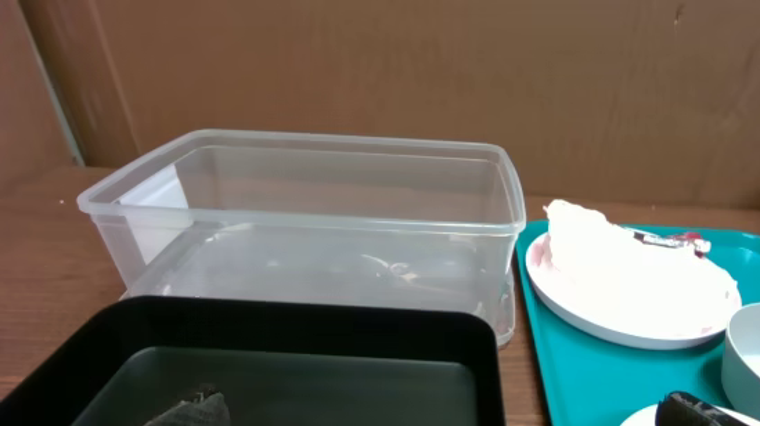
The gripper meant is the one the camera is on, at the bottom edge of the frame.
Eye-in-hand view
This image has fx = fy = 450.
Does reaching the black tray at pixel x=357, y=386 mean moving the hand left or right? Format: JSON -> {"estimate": "left"}
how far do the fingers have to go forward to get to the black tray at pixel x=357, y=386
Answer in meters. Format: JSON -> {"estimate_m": 0.165}
